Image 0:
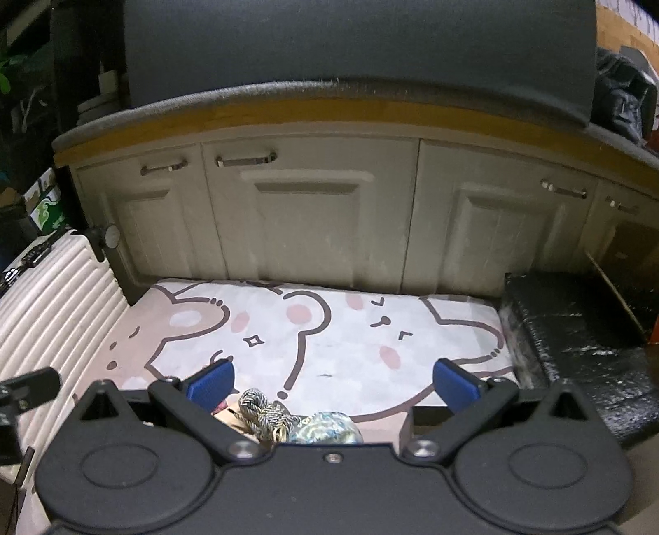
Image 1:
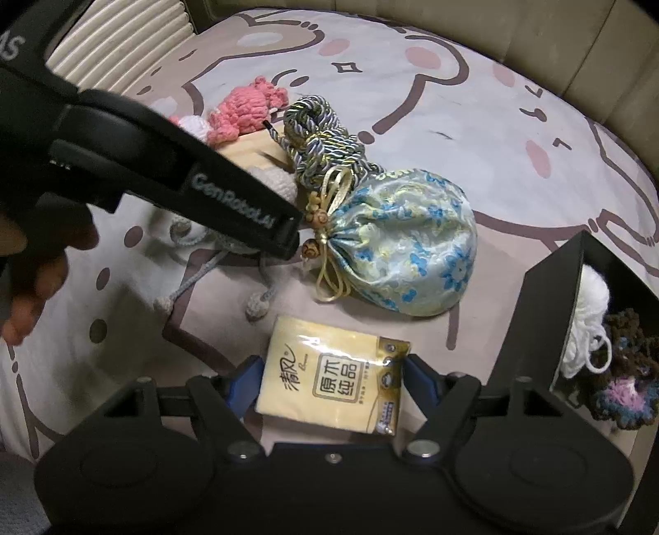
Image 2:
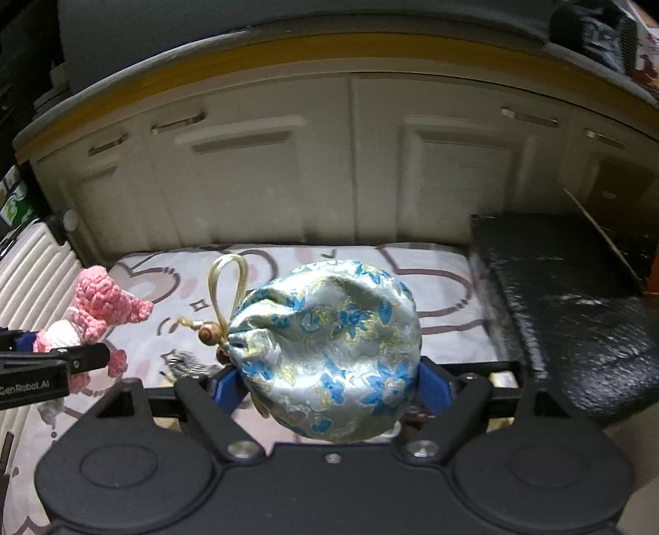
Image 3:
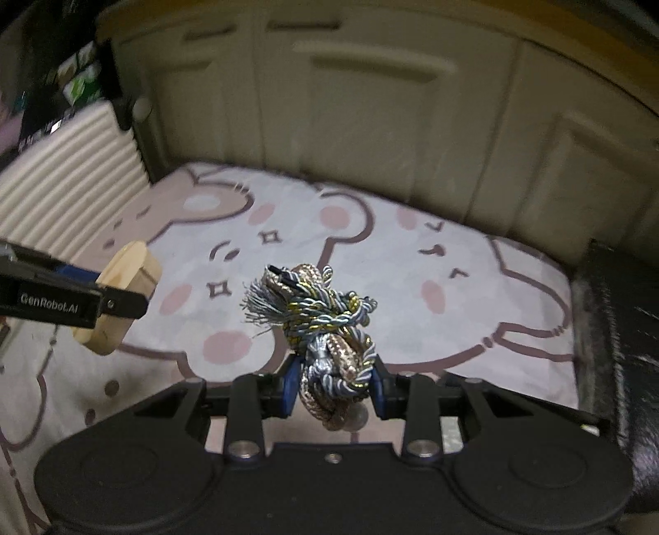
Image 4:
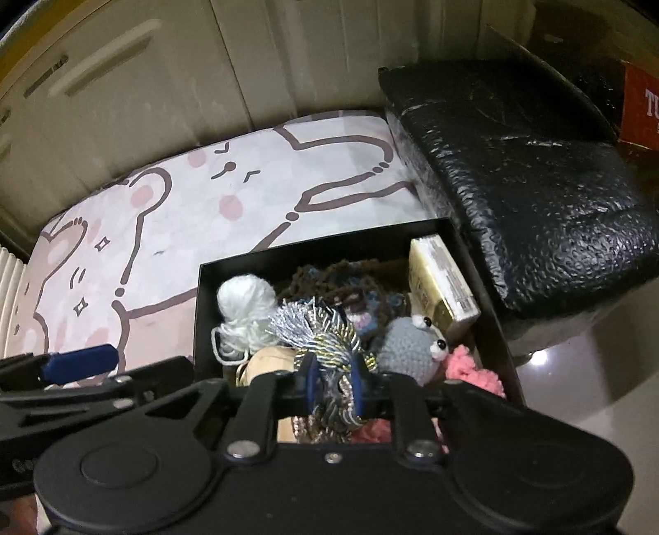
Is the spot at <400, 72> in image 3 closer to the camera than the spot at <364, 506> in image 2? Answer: no
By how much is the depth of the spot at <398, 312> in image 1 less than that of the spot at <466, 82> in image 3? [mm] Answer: 95 mm
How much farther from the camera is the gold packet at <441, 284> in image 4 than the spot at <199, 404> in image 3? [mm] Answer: 131 mm
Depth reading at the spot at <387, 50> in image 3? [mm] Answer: 291 mm
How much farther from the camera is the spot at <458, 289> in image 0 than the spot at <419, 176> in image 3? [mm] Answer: 152 mm
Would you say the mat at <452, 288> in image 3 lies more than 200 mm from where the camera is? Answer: yes
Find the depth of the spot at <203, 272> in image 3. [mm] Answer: 353 mm
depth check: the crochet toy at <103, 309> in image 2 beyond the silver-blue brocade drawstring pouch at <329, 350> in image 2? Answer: yes
